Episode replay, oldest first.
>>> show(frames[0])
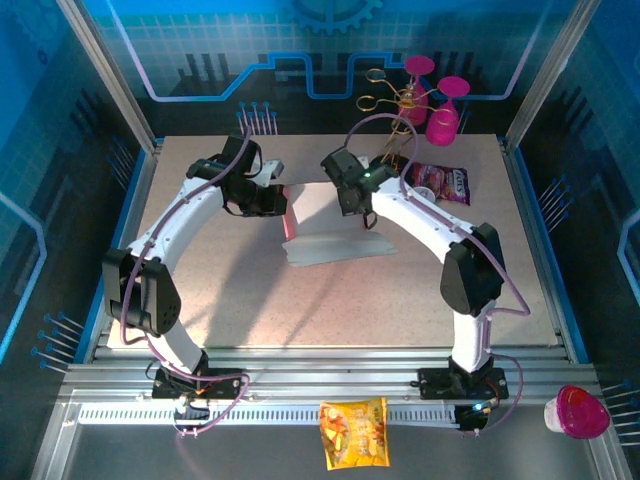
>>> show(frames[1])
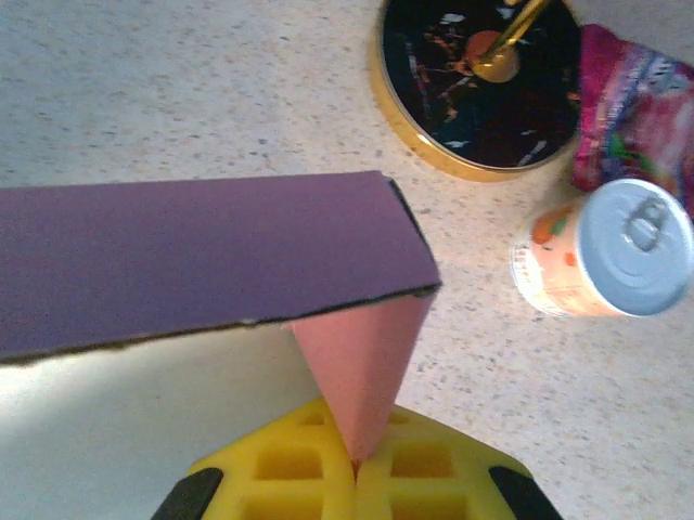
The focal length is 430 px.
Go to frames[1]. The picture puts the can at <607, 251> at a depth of 221 mm.
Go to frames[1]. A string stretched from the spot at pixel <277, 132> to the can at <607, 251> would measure 196 mm.
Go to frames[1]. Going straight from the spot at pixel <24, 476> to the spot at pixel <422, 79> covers 302 mm.
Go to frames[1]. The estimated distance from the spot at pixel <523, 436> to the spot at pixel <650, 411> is 98 mm.
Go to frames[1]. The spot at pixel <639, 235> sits 227 mm from the camera.
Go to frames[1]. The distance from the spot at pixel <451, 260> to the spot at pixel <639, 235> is 102 mm.
